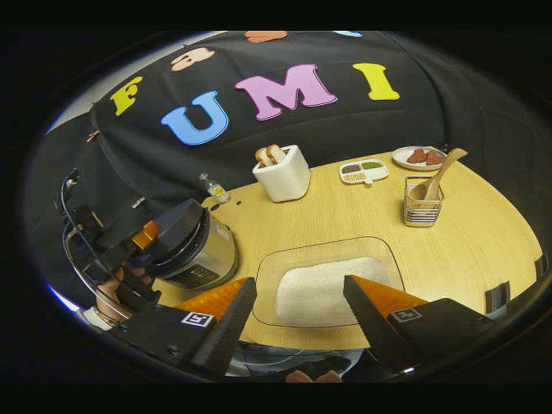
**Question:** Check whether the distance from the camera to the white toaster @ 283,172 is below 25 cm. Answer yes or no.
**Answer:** no

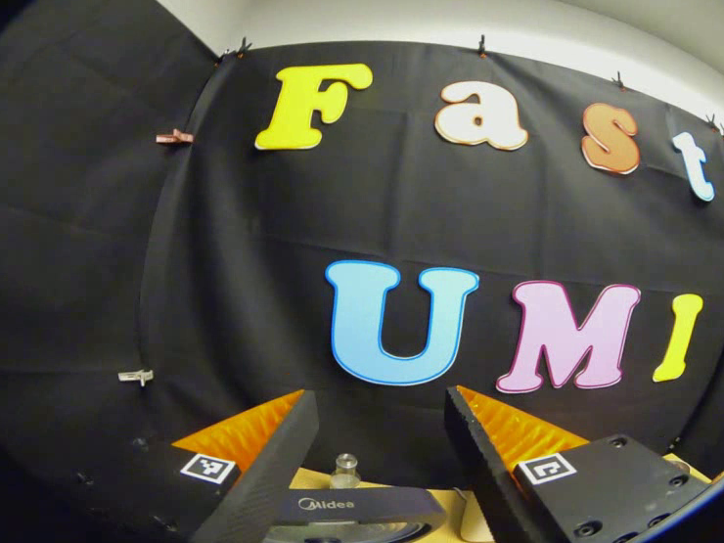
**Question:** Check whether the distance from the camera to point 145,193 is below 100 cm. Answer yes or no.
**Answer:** yes

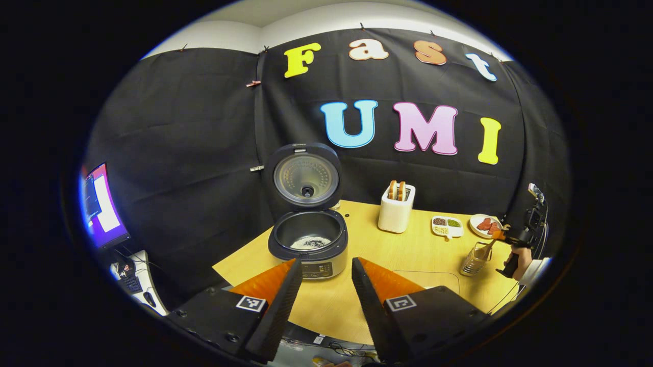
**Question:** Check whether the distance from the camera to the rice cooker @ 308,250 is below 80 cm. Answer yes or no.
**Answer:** yes

